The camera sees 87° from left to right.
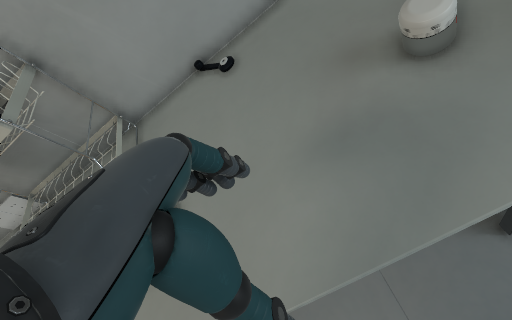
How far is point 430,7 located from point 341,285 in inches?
13.54

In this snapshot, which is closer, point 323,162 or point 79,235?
point 79,235

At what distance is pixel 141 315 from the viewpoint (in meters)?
0.450

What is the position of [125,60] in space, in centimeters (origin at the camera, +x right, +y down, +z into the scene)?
(-30.0, -22.9, 62.0)

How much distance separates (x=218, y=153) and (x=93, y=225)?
0.330ft

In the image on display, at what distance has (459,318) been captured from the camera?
82.2cm

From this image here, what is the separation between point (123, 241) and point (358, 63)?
0.436 metres

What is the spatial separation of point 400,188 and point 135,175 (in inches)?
12.02

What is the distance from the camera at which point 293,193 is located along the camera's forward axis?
0.390 meters

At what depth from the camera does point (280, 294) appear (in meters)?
0.340

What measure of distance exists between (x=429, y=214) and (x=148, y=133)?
24.63 inches

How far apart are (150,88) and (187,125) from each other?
0.174 meters

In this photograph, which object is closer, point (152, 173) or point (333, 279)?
point (152, 173)

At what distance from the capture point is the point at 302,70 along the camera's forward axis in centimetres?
48.4

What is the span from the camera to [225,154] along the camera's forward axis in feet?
0.600

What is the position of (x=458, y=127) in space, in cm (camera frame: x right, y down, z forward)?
(23.2, -3.7, 30.9)

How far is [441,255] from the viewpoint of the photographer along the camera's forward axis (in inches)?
35.75

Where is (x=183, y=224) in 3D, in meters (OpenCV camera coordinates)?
(-0.026, 0.023, 0.096)

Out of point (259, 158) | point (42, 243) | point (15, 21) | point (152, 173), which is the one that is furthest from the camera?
point (15, 21)

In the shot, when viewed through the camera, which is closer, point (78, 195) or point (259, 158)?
point (78, 195)

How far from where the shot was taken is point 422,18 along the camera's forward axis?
1.065ft

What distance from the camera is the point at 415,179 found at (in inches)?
12.23

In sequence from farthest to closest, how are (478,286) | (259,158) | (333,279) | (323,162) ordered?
(478,286) → (259,158) → (323,162) → (333,279)
